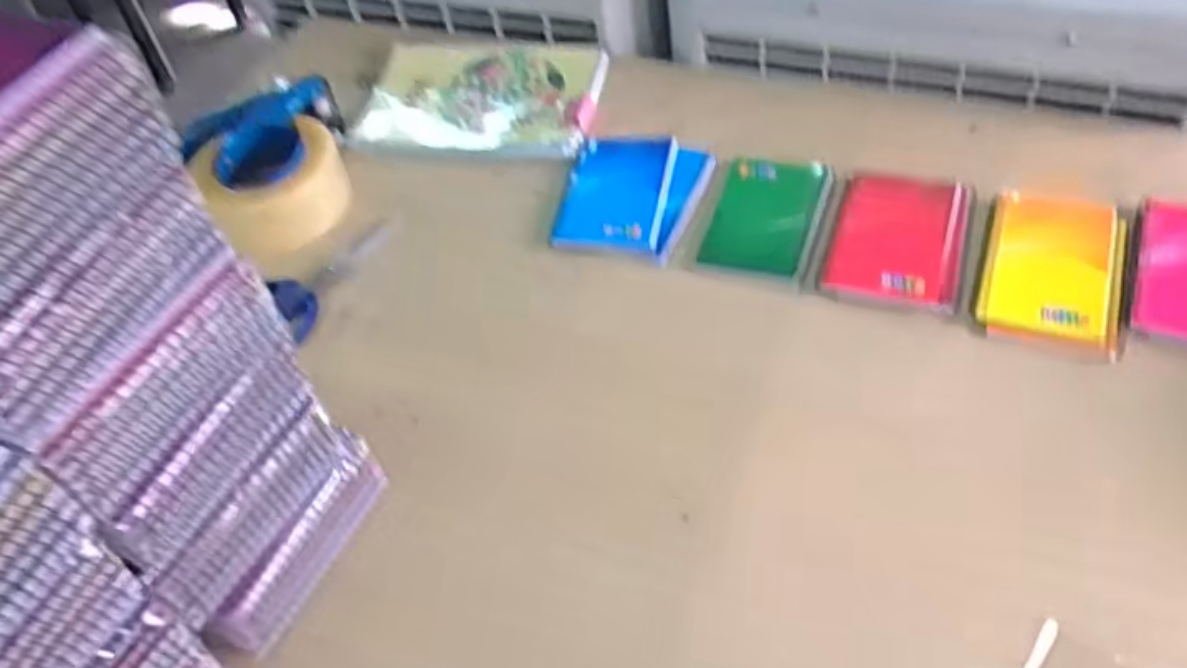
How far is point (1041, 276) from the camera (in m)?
0.67
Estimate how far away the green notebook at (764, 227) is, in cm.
75.1
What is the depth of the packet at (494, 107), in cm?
90.3
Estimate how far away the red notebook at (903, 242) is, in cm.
71.1
